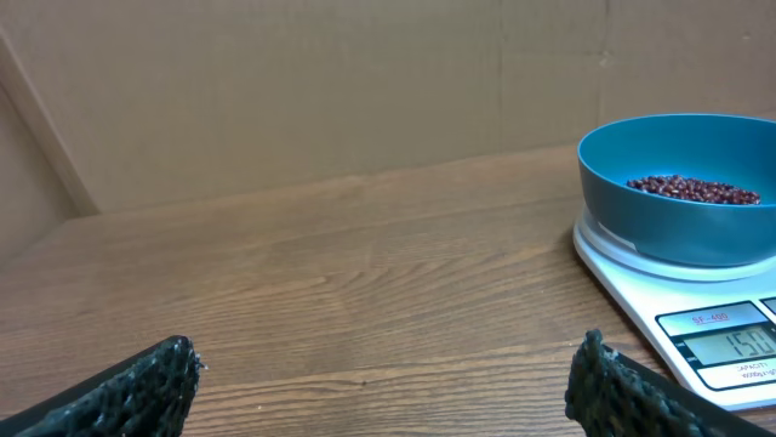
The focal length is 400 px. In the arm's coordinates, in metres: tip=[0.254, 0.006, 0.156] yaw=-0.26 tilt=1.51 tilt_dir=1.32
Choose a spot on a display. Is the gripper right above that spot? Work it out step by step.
Display: pixel (741, 346)
Where the gripper would land: below the picture
Gap right in the picture ≈ 0.205 m
Gap up in the picture ≈ 0.110 m
Picture right, in the arm's axes = (cos(yaw), sin(yaw)) = (cos(-0.26), sin(-0.26)) = (0.966, -0.257)
Picture up, in the arm's axes = (-sin(yaw), cos(yaw)) = (0.257, 0.966)
Move = gap right × picture right + gap up × picture up = 0.205 × (0.966, -0.257) + 0.110 × (0.257, 0.966) = (0.226, 0.054) m
New position = tip + move = (0.254, 0.006) + (0.226, 0.054) = (0.480, 0.060) m
Distance to move = √(0.226² + 0.054²) = 0.232 m
Lined up (within 0.02 m)? 0.232 ≥ 0.02, so no
